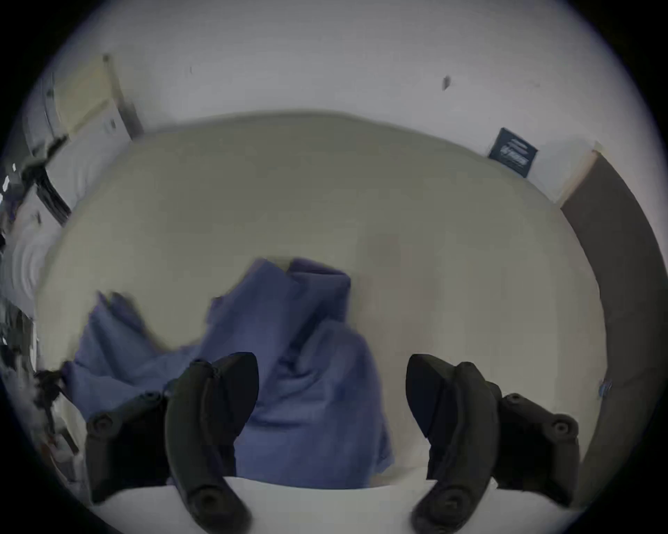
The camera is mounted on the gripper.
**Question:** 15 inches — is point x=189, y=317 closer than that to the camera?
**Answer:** yes

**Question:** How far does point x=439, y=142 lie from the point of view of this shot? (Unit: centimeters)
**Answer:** 43.5

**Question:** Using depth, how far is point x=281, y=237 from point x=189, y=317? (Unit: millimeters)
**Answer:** 152

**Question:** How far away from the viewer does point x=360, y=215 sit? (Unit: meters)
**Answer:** 0.268

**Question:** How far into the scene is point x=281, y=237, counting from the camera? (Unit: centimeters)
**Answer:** 24.6

